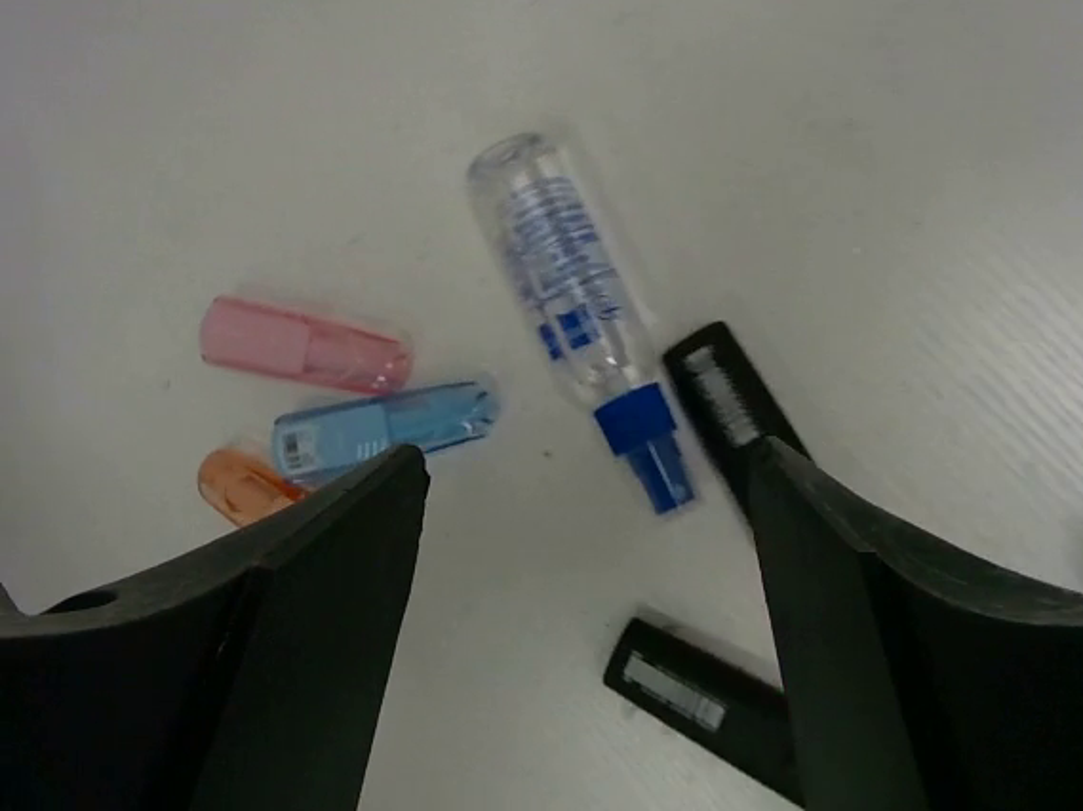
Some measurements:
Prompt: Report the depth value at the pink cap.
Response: Roughly 27.2 cm from the viewpoint.

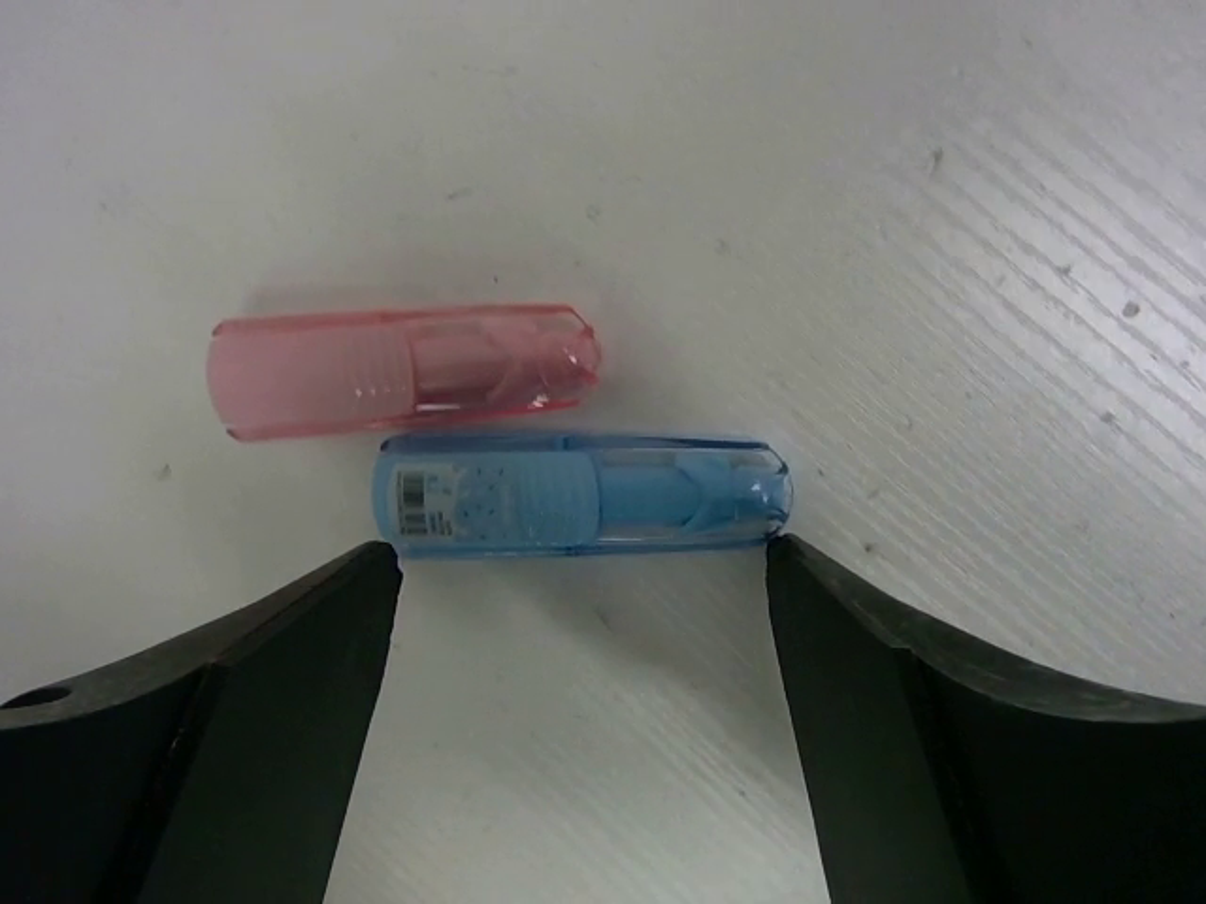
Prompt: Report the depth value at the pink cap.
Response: Roughly 15.2 cm from the viewpoint.

